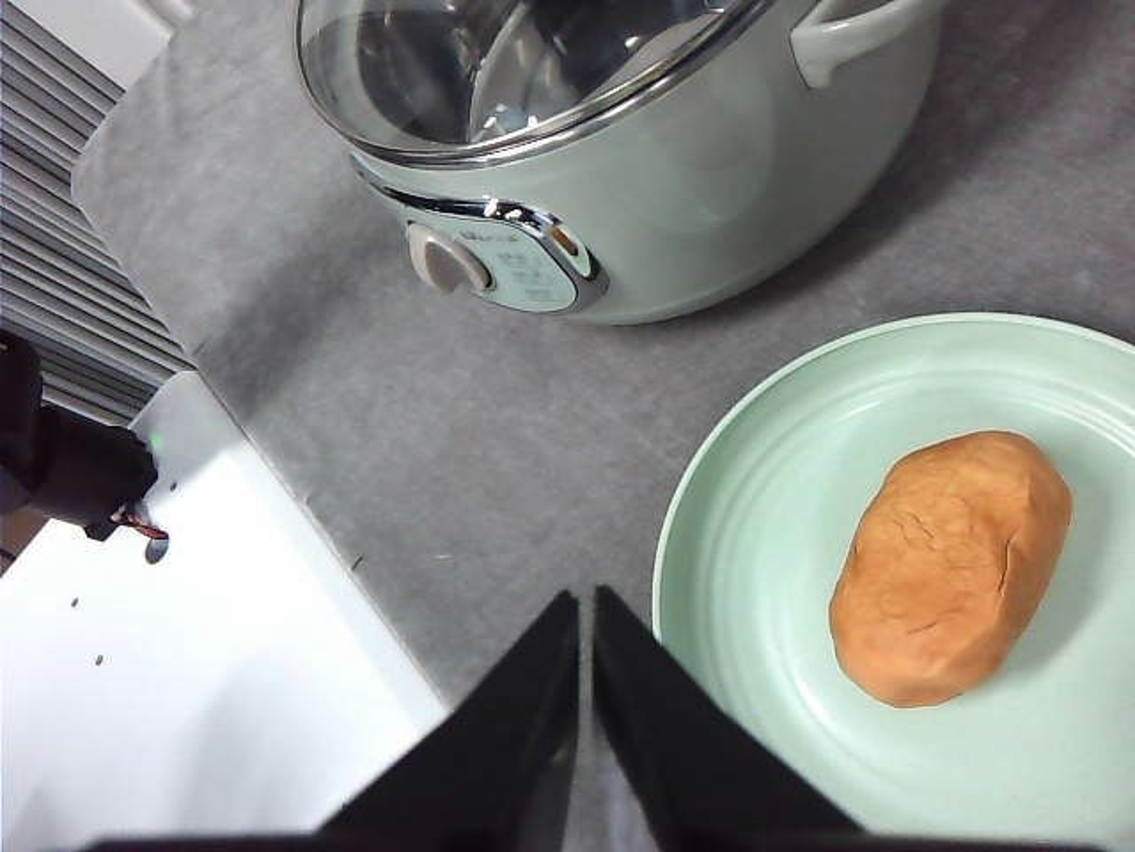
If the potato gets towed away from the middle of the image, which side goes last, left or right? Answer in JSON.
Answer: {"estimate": "left"}
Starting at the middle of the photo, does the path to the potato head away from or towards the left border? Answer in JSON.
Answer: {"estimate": "away from"}
